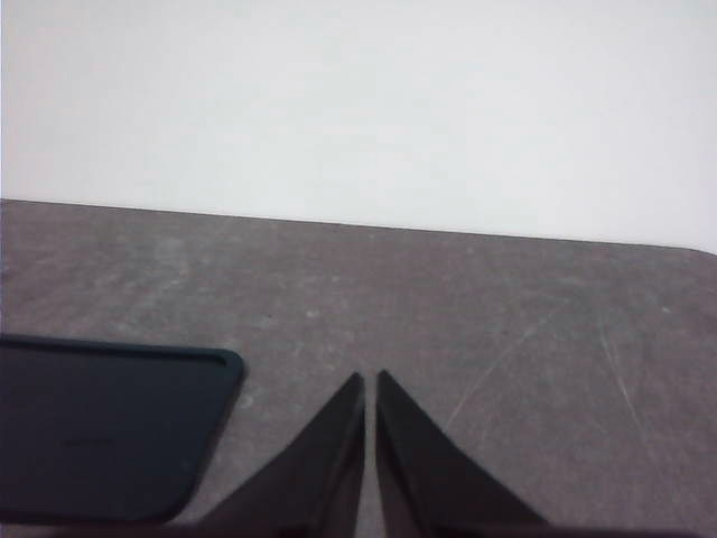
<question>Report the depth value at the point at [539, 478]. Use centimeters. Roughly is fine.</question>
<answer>It's about 32 centimeters away.</answer>
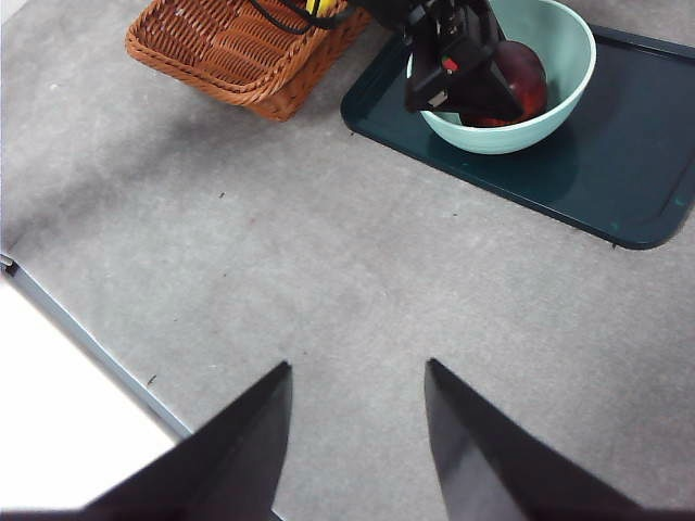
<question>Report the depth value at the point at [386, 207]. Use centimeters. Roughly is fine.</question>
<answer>It's about 37 centimeters away.</answer>
